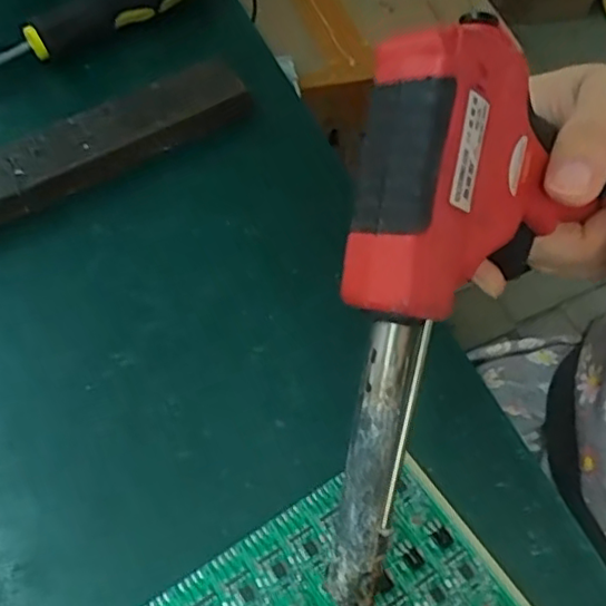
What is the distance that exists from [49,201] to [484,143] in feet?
0.68

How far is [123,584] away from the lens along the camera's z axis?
235mm

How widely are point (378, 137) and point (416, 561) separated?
0.475 feet

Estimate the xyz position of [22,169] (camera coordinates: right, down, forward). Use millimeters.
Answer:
(-125, -59, 316)

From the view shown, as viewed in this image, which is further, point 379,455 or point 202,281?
point 202,281

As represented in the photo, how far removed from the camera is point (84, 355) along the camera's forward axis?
284 mm

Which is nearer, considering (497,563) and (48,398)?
(497,563)

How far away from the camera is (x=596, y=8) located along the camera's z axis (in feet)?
4.97

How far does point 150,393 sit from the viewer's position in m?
0.28

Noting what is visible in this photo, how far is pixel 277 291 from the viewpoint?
300 mm

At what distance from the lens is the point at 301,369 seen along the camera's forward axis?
279 millimetres

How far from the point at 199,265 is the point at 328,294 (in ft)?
0.20

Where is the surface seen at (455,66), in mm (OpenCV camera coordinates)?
(41, -63, 192)

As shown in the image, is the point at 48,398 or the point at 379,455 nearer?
the point at 379,455

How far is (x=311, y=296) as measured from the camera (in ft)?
0.98

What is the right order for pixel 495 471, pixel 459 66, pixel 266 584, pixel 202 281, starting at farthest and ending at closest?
pixel 202 281
pixel 495 471
pixel 266 584
pixel 459 66

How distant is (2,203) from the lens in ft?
1.02

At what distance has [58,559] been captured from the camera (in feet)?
0.79

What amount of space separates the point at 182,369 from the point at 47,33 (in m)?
0.20

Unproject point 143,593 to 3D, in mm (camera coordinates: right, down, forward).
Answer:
(-55, 100, 234)

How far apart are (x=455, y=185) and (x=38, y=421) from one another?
0.18 meters

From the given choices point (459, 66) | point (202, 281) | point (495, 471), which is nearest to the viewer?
point (459, 66)

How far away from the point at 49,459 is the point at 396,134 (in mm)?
173
